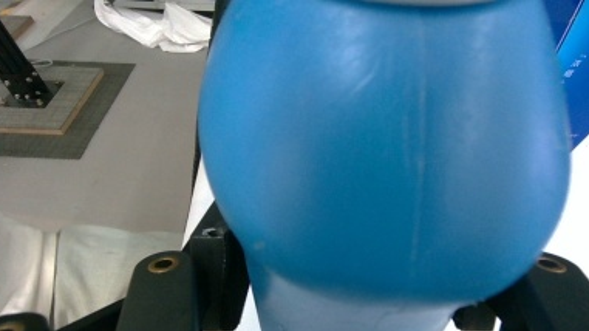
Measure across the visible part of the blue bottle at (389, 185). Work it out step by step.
Real size ≈ 6.0 cm
Opposite edges: (211, 185), (568, 185)
Apparent size = 568 − 211 = 357 px
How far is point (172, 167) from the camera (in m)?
1.136
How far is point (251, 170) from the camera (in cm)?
5.4
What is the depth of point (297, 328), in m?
0.074
